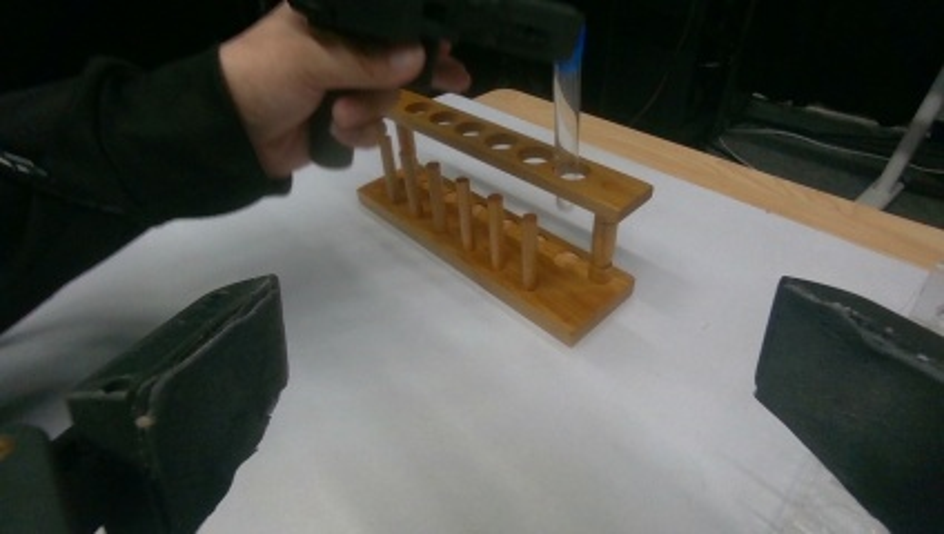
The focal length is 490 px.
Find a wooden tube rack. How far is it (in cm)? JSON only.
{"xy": [559, 281], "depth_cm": 32.4}
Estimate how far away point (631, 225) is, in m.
0.389
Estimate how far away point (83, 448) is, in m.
0.056
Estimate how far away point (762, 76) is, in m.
1.925
